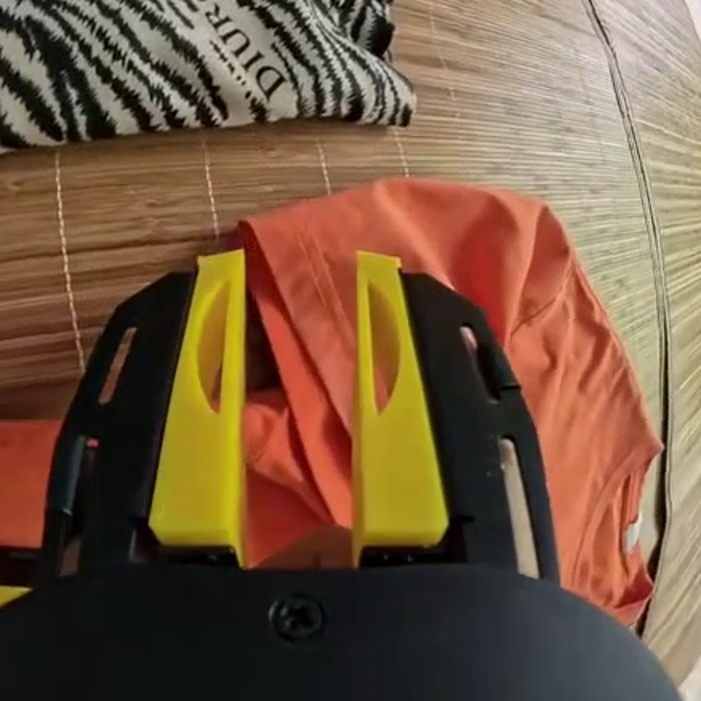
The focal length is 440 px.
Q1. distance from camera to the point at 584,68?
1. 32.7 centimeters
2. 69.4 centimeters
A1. 1

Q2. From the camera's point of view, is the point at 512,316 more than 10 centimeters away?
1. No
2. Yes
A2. 2

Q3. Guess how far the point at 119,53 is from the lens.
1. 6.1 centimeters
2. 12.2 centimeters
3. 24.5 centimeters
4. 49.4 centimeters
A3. 2

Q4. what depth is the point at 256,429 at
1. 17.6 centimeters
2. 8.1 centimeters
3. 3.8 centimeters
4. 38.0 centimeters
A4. 1

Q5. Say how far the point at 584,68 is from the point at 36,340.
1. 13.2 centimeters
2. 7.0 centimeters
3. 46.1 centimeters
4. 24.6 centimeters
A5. 3

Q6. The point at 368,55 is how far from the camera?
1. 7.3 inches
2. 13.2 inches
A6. 1

